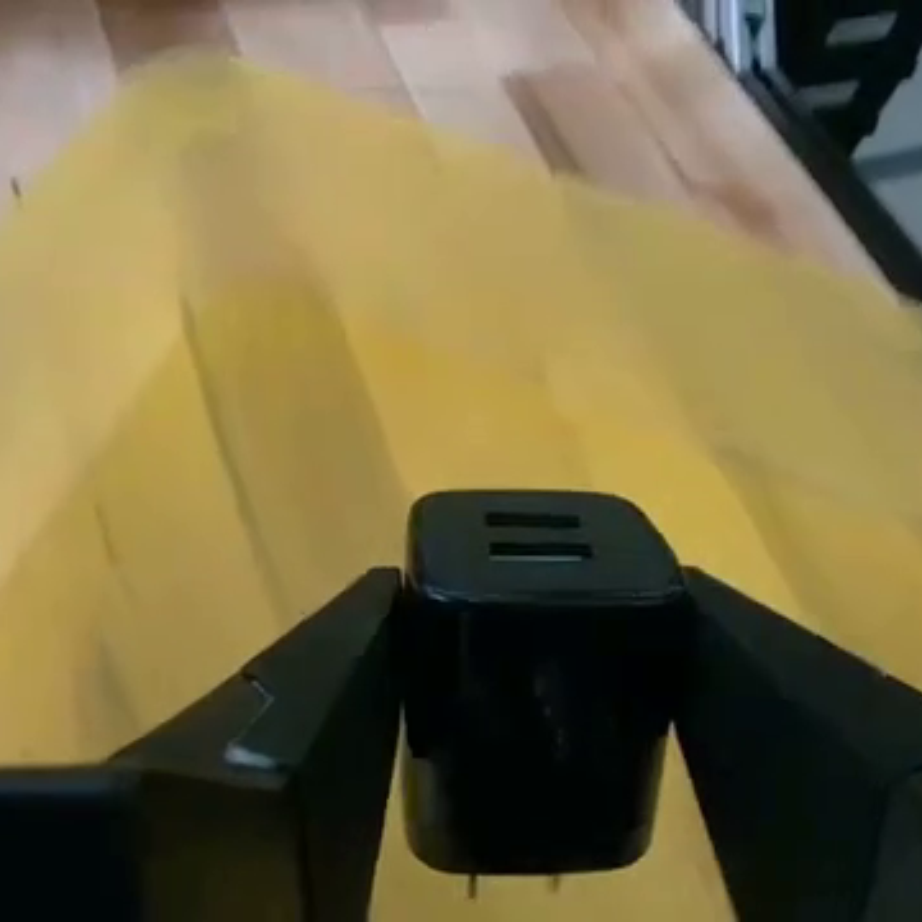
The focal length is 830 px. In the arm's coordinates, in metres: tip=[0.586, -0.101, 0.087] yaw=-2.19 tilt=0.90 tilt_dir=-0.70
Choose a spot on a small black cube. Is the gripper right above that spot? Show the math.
Small black cube: pixel (544, 672)
Where the gripper would land: (551, 613)
Offset right in the image ≈ -0.004 m
Offset up in the image ≈ -0.013 m
Image right, in the arm's axes = (cos(yaw), sin(yaw)) = (cos(-2.19), sin(-2.19)) = (-0.580, -0.814)
Image up, in the arm's axes = (-sin(yaw), cos(yaw)) = (0.814, -0.580)
Move = offset right × image right + offset up × image up = -0.004 × (-0.580, -0.814) + (-0.013) × (0.814, -0.580) = (-0.008, 0.011) m
New position = tip + move = (0.586, -0.101) + (-0.008, 0.011) = (0.578, -0.090) m
Distance to move = √((-0.008)² + 0.011²) = 0.014 m
Lined up (within 0.02 m)? 0.014 < 0.02, so yes
